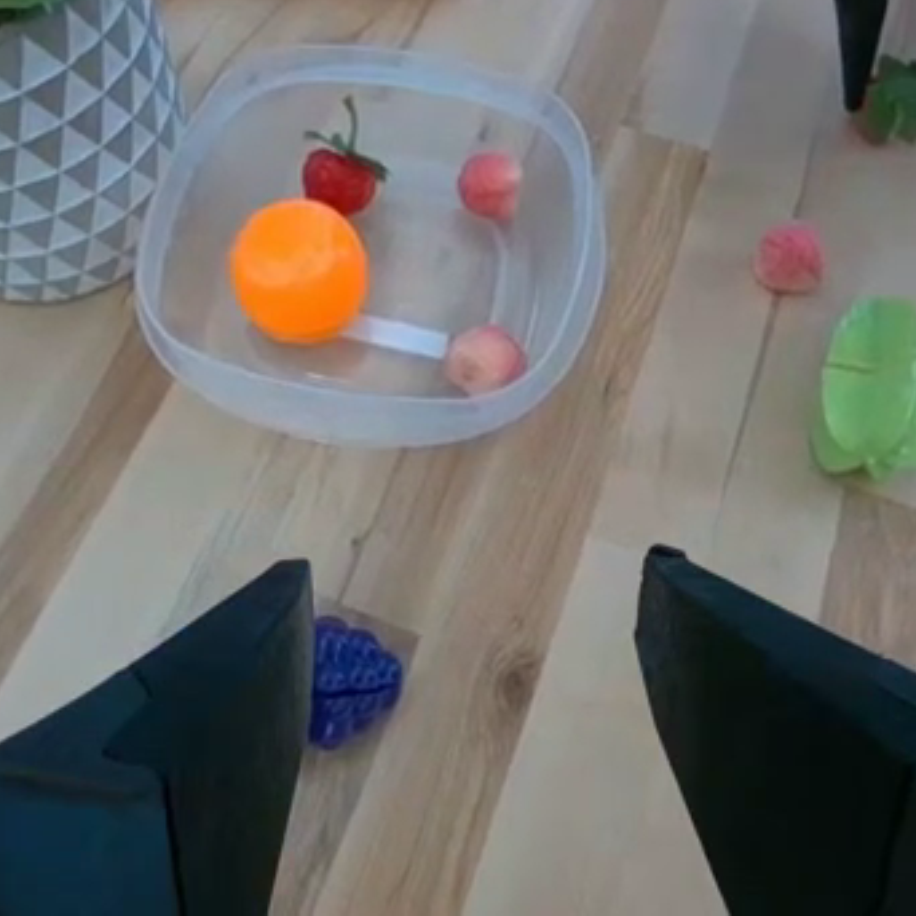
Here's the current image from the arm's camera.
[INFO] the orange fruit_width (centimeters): 5
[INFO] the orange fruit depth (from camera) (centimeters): 32
